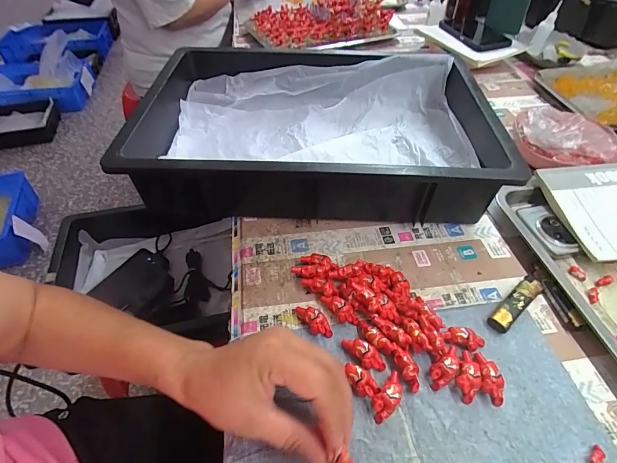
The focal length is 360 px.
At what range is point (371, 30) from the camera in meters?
0.868

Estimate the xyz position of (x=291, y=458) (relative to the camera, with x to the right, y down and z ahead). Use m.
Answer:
(-0.013, 0.173, 0.277)

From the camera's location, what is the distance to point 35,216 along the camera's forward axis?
1455 millimetres

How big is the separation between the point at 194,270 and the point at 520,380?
561 millimetres

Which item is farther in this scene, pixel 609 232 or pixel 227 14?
pixel 227 14

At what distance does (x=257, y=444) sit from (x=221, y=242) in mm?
511

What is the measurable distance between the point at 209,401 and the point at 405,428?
158mm

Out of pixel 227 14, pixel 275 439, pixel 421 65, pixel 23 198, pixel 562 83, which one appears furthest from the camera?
pixel 23 198

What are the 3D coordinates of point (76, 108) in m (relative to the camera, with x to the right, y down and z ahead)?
(-1.317, -0.699, 2.055)

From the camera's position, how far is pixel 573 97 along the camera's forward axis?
65.3 cm

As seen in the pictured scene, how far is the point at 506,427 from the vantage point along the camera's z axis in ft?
0.965

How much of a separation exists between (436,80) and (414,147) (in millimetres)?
148

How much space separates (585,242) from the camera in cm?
40.7

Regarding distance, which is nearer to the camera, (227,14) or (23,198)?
(227,14)

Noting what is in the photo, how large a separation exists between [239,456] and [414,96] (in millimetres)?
550

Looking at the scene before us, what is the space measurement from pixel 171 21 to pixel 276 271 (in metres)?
0.937

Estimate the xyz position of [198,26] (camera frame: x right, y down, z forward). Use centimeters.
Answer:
(-31.5, -58.7, 103.8)

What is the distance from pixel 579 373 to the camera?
32.6 centimetres

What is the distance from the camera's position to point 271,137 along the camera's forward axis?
563mm

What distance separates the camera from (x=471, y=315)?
0.363m

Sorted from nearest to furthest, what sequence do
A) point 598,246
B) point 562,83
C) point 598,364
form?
point 598,364, point 598,246, point 562,83

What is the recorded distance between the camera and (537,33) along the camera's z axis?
0.759 metres
